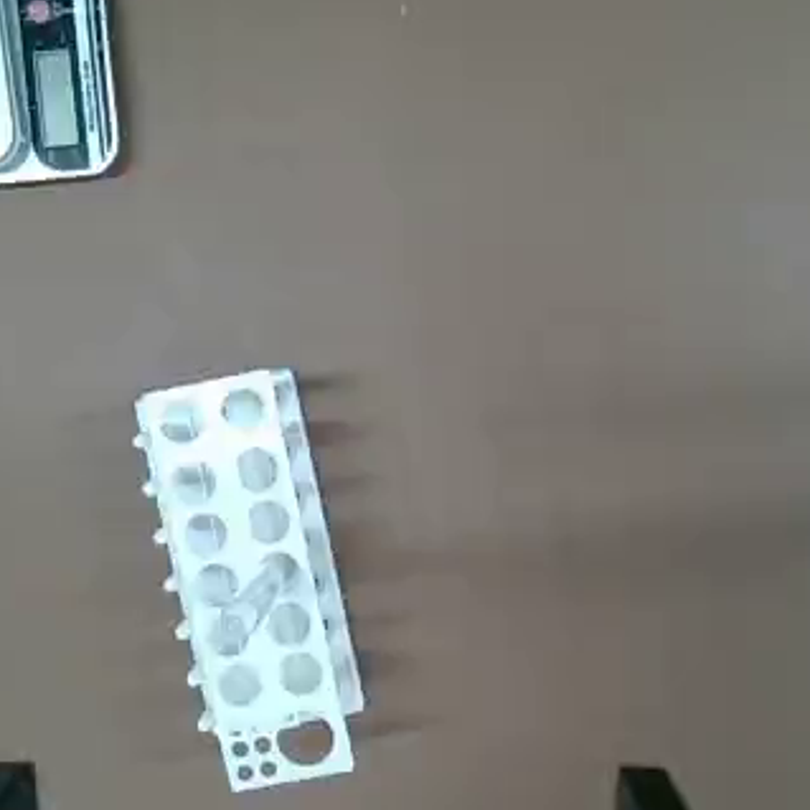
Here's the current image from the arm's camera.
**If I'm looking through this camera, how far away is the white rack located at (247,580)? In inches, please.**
I'd estimate 20.8 inches.

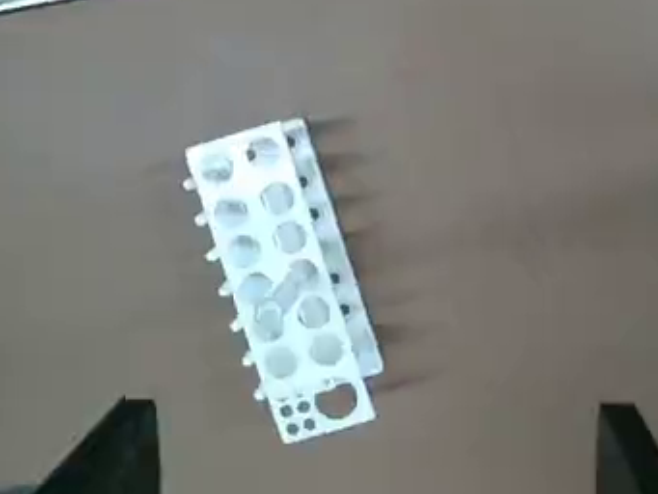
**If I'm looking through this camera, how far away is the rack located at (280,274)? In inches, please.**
I'd estimate 20.7 inches.

